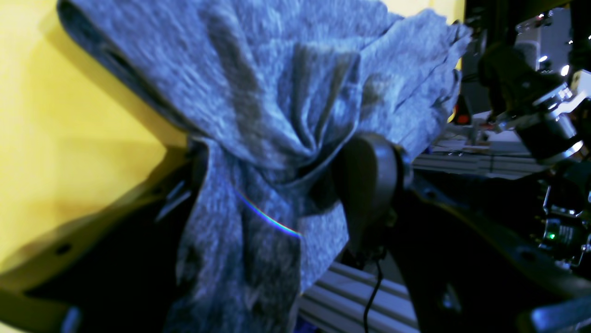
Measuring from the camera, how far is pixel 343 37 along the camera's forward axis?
0.172 metres

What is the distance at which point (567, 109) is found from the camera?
0.358m

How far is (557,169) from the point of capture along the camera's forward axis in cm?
37.8

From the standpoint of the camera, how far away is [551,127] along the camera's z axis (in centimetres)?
36.2

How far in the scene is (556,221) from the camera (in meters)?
0.371

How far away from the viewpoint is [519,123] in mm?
385

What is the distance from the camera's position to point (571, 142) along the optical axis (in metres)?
0.357

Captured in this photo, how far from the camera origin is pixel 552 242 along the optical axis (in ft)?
1.200

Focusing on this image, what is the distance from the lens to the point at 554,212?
0.375m
